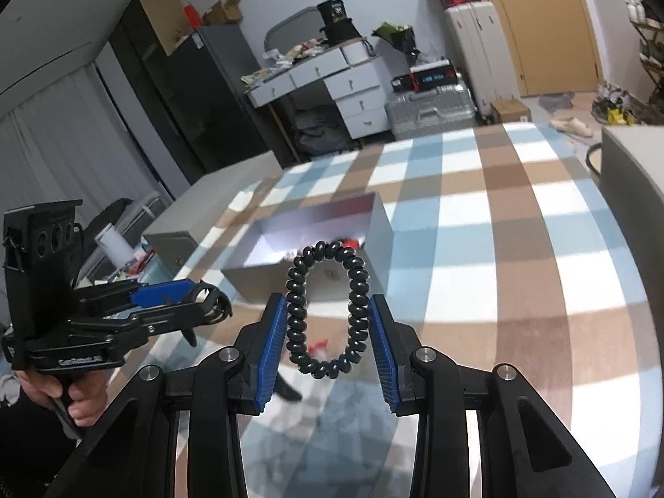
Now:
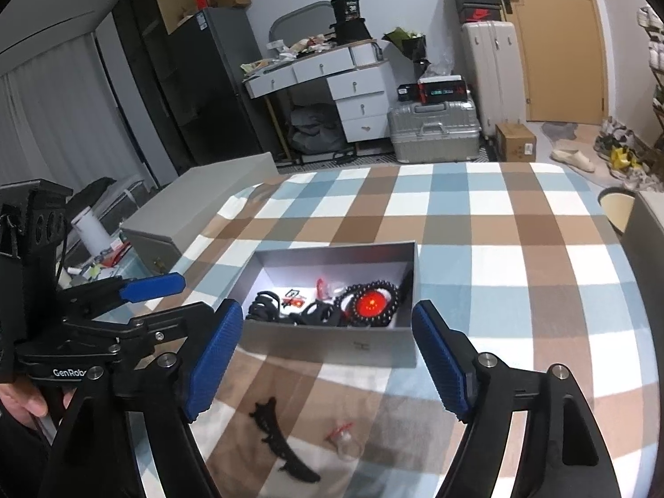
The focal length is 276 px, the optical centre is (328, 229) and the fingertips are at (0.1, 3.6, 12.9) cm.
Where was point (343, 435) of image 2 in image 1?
[319, 352]
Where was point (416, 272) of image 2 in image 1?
[385, 221]
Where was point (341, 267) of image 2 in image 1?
[322, 224]
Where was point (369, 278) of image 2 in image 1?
[345, 229]
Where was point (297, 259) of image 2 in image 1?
[289, 222]
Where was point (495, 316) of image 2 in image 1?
[459, 248]
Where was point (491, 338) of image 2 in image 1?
[454, 266]
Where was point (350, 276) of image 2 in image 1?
[330, 230]
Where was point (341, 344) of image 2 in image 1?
[315, 277]
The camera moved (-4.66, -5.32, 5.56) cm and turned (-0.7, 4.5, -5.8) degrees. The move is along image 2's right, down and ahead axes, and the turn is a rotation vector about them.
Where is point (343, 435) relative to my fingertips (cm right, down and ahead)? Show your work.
In image 1: (319, 352)
Lens distortion: too large to triangulate
Estimated depth ~ 17.2 cm
Right of the camera ~ 1.2 cm
Down from the camera ~ 16.1 cm
From the fingertips = (right, down, depth) - fingertips = (1.2, 16.1, 17.2) - (0.1, 3.6, 12.9) = (1.1, 12.5, 4.3) cm
If I closed now, would that point be between the fingertips? no
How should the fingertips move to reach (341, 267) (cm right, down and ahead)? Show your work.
In image 1: (322, 224)
Lens distortion: small
Without the rotation = (322, 224) rotated by (0.7, -4.5, 5.8) degrees = (301, 219)
Parallax in y = 219 - 267 = -48 px
Pixels from centre = 219 - 229 = -10 px
Depth = (focal length * move down - pixels from centre * move ahead) / parallax = (276 * (-5.32) - (-10) * 5.56) / (-48) = (-1468.32 - (-55.6)) / (-48) = -1412.72 / (-48) = 29.4 cm
Right of the camera = (x - centre x) * depth / focal length = (341 - 328) * 29.4 / 276 = 1.4 cm
Down from the camera = (y - centre y) * depth / focal length = (267 - 229) * 29.4 / 276 = 4.0 cm
From the fingertips = (right, down, depth) - fingertips = (1.4, 4.0, 29.4) - (0.1, 3.6, 12.9) = (1.3, 0.4, 16.5) cm
If I closed now, would that point be between the fingertips? no
